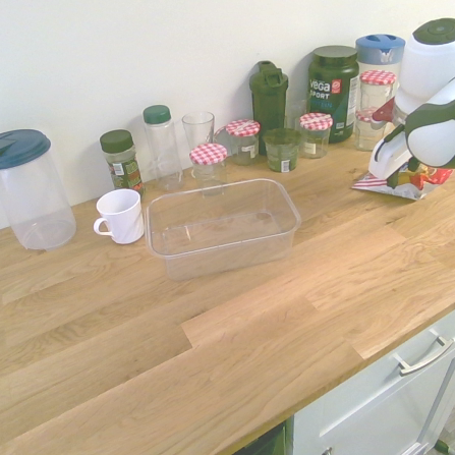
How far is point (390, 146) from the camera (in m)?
0.678
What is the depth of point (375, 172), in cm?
71.9
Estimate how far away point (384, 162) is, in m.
0.686
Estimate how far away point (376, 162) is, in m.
0.701
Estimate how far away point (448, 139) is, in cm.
50.5
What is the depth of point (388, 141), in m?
0.665
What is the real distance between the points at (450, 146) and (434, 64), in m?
0.128
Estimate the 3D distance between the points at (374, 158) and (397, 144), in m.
0.045
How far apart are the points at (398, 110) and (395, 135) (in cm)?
4.1
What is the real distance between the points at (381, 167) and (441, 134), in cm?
19.1
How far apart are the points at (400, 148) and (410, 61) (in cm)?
15.2
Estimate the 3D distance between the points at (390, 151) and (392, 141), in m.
0.017
